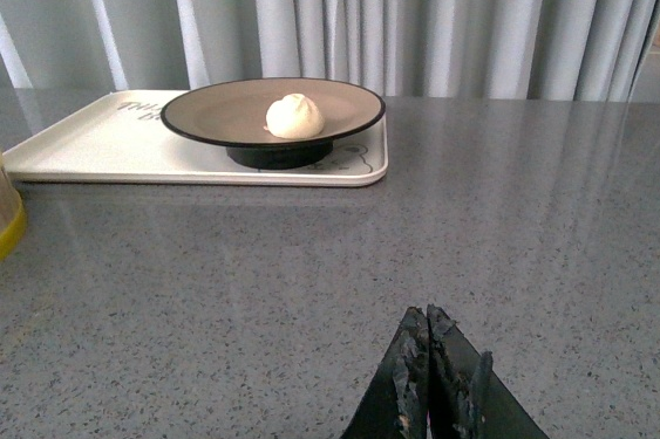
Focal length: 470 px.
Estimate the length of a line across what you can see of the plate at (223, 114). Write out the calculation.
True size: about 19.4 cm
Opposite edges: (164, 123), (374, 123)
Size in the image = 374 - 164 = 210 px
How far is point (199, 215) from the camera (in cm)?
38.9
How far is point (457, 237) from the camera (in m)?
0.37
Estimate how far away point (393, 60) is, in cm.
68.8
